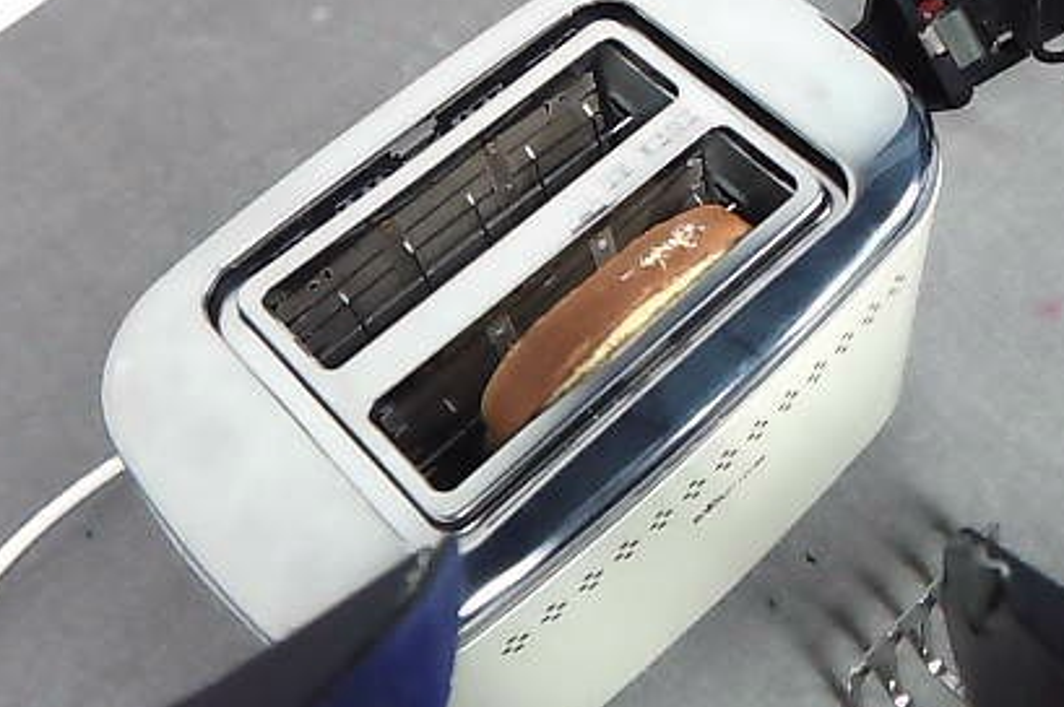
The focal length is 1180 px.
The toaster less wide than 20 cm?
No

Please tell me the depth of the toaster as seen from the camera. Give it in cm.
Approx. 34.0 cm

